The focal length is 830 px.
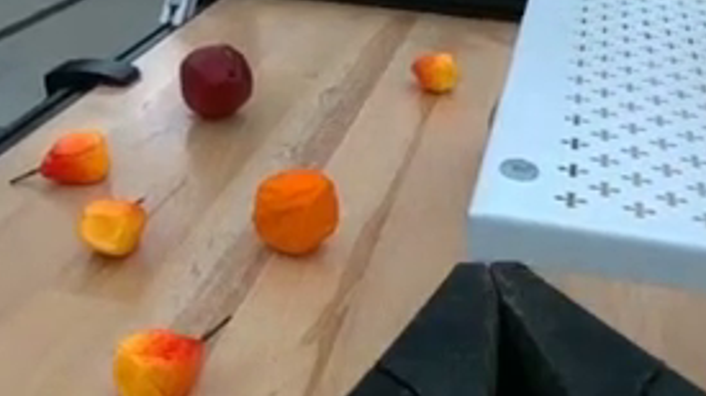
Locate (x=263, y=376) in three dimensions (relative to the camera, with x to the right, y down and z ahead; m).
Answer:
(-0.035, 0.071, 0.340)

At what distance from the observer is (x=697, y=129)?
23.0 cm

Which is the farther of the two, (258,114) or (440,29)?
(440,29)

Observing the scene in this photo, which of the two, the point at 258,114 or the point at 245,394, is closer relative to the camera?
the point at 245,394

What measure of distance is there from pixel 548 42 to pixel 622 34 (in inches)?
1.33

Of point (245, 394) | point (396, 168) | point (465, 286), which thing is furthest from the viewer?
point (396, 168)

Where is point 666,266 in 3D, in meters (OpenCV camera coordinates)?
(0.069, 0.015, 0.180)

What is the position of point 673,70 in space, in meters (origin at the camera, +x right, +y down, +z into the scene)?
(0.108, -0.043, 0.271)

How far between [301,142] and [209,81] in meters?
0.07

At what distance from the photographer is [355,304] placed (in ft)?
1.25

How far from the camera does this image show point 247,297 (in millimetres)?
385

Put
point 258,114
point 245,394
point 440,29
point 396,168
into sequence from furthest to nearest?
point 440,29, point 258,114, point 396,168, point 245,394

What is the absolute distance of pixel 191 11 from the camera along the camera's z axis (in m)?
0.73

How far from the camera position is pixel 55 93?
1.916ft

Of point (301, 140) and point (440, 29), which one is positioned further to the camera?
point (440, 29)

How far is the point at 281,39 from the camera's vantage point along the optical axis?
2.260 feet

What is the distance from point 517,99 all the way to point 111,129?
0.35 meters

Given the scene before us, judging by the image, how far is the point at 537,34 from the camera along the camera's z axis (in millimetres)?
298

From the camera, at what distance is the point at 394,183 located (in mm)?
480

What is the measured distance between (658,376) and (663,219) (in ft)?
0.40

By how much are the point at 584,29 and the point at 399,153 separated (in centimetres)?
22.4

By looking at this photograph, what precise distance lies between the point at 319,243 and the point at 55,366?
0.437ft

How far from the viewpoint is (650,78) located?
26.3 centimetres
